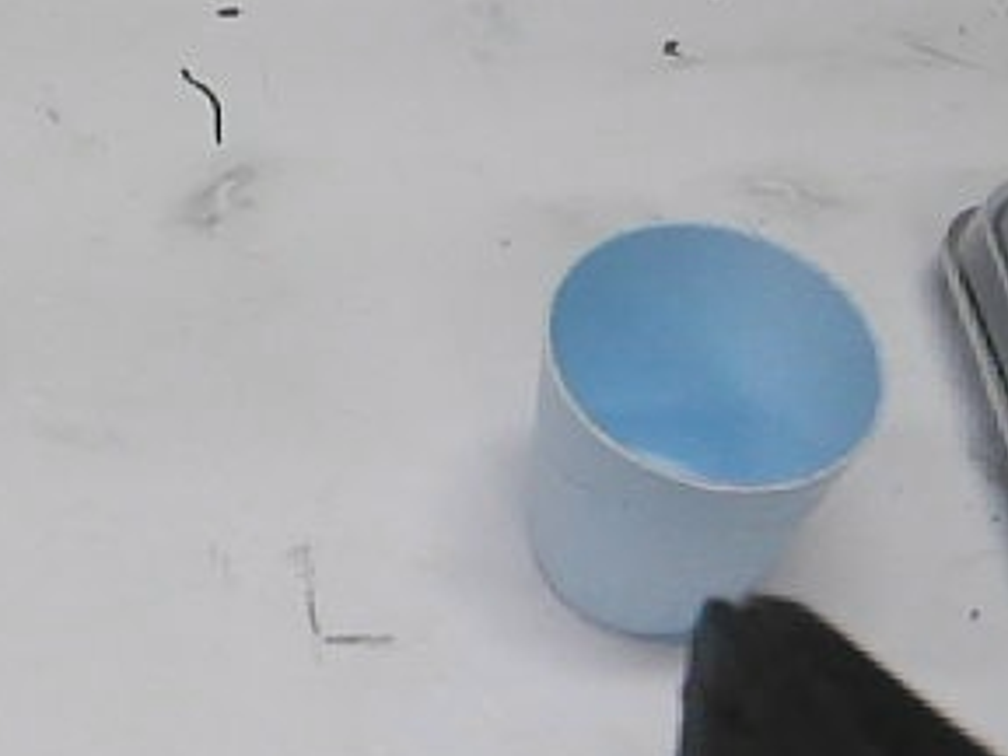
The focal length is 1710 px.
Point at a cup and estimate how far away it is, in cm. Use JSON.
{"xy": [708, 372], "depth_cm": 43.2}
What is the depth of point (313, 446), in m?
0.46
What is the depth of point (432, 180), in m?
0.52
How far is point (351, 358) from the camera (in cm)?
47.5
